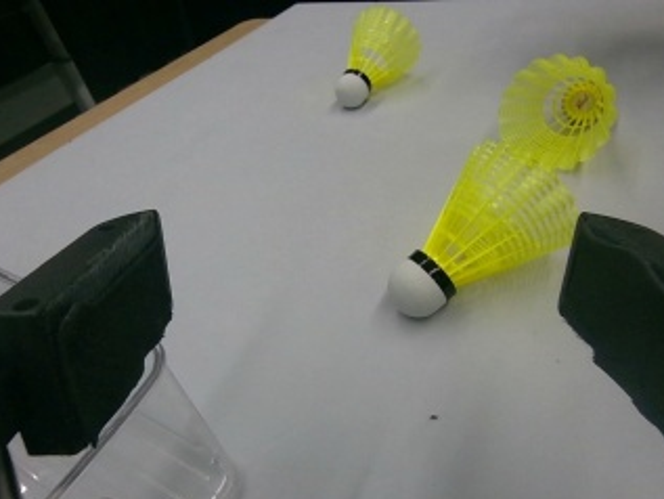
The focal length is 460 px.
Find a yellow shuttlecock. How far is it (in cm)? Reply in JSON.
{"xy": [386, 42], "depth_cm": 37.3}
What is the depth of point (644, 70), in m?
0.36
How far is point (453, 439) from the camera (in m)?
0.17
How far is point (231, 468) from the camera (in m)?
0.17
